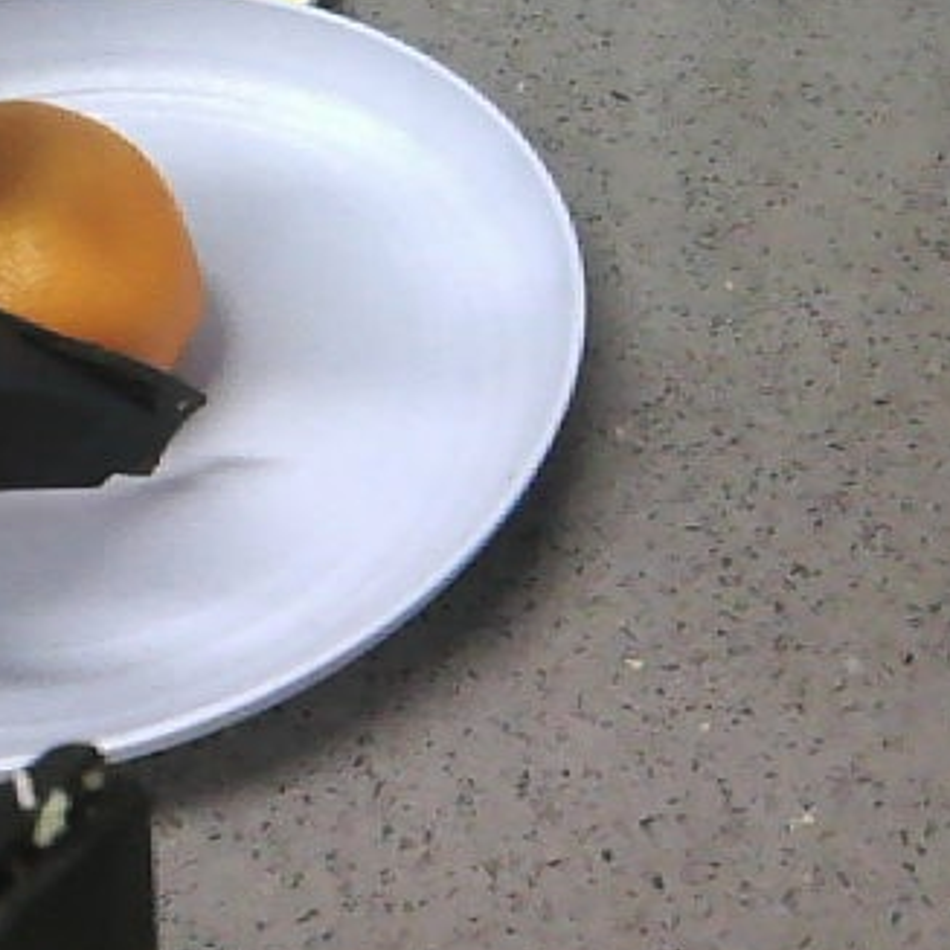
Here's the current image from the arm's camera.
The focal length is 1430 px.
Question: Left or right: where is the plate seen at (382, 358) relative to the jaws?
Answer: left

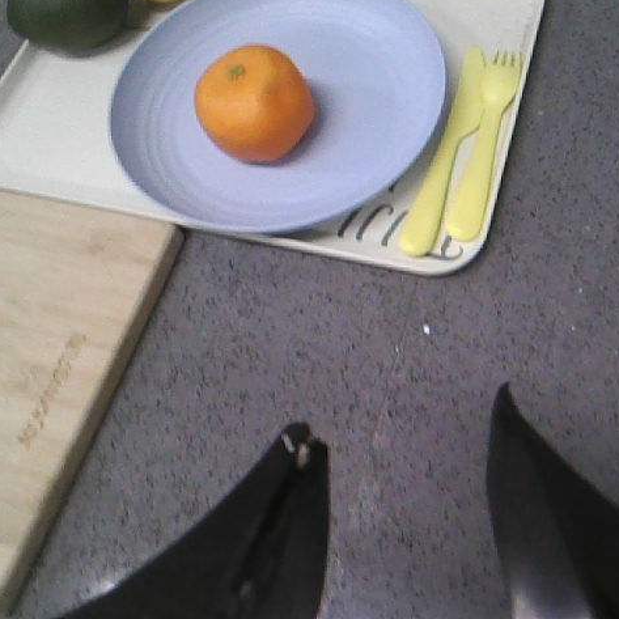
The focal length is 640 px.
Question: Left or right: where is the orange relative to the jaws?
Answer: left

